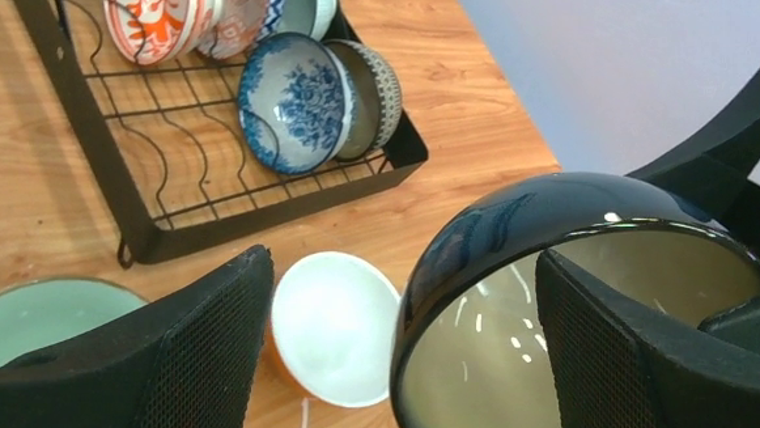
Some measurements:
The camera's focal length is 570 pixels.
Side offset from my fingertips to the rack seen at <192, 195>? Answer: Around 173 mm left.
Question for the scene: gripper goes 130 mm ahead in its facing direction — is the rack still beyond it? Answer: yes
How far must the jaws travel forward to reach the level of the blue-patterned bowl seen at <296, 98>? Answer: Something like 313 mm.
Checking alignment with the blue-patterned bowl seen at <296, 98>: does the arm go left or right? Answer: I'm going with left.
What's the sideways correction so the jaws line up with the dark bowl seen at <474, 393>? Answer: From here, 24 mm right.
Quick one: depth of the dark bowl seen at <474, 393>? Answer: It's roughly 191 mm from the lens.
